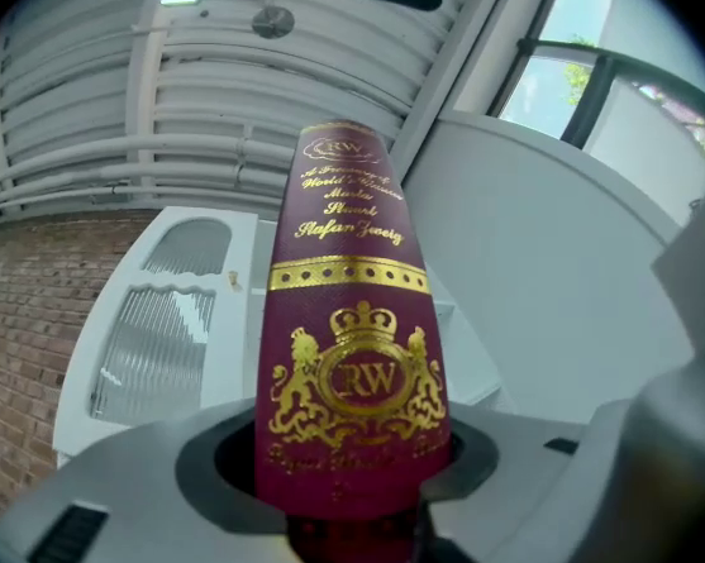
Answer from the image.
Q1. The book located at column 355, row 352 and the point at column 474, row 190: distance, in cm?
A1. 122

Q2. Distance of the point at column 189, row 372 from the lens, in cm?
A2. 19

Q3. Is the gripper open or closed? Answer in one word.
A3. Open

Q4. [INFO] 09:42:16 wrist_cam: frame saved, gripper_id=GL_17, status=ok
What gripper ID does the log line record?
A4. The log line records the gripper ID as GL_17.

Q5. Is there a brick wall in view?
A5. Yes, a brick wall is visible on the left side.

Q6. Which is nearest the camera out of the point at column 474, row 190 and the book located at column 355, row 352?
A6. book located at column 355, row 352

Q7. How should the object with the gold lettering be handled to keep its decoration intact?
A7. Hold it gently but firmly by its sides, and avoid scraping the gold decoration.

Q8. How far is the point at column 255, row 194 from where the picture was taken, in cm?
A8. 105

